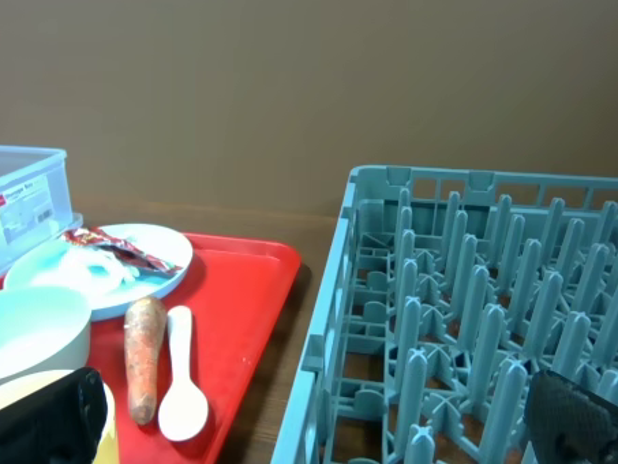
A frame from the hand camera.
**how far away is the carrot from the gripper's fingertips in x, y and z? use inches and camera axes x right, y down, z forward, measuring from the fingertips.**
(-5.7, 1.5, 11.0)

